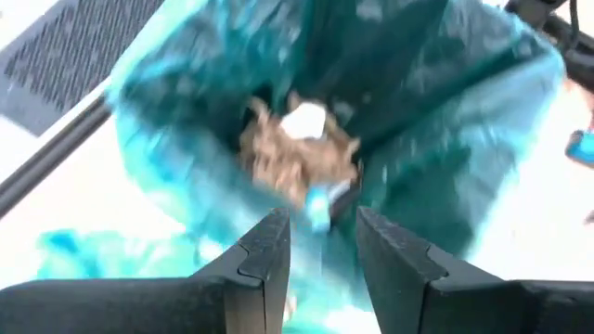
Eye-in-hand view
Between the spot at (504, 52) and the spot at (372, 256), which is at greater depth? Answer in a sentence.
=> Of the two, the spot at (504, 52) and the spot at (372, 256), the farther is the spot at (504, 52).
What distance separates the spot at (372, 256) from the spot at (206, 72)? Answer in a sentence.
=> Measured point to point, the spot at (372, 256) and the spot at (206, 72) are 14.7 centimeters apart.
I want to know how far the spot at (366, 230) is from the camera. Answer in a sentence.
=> From where the picture was taken, the spot at (366, 230) is about 9.3 centimeters away.
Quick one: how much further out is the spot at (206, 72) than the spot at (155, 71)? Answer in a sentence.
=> The difference in camera distance, the spot at (206, 72) minus the spot at (155, 71), is 2.7 centimeters.
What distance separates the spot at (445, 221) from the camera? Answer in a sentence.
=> In camera coordinates, the spot at (445, 221) has a depth of 17.3 centimeters.
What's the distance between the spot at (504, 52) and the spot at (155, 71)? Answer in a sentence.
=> The real-world distance between the spot at (504, 52) and the spot at (155, 71) is approximately 21.3 centimeters.
